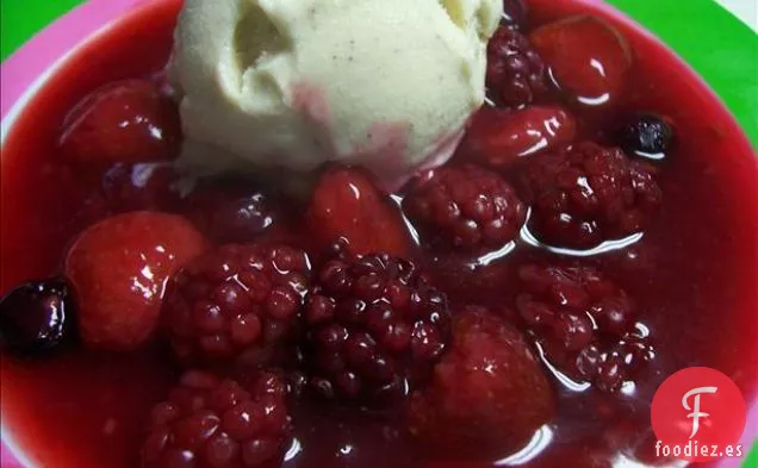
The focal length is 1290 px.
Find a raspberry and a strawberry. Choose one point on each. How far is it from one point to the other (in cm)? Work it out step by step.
Raspberry: pixel (372, 329), depth ≈ 19.4 cm
Strawberry: pixel (482, 392), depth ≈ 19.4 cm
Difference across the image ≈ 1.9 cm
Depth difference = 19.4 - 19.4 = 0.0 cm
Distance = √(difference across the image² + depth difference²) = √(1.9² + 0.0²) = 1.9 cm
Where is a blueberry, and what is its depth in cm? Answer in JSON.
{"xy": [646, 137], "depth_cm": 23.8}
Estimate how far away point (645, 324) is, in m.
0.216
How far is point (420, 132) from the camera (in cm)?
22.2
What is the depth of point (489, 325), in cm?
20.3
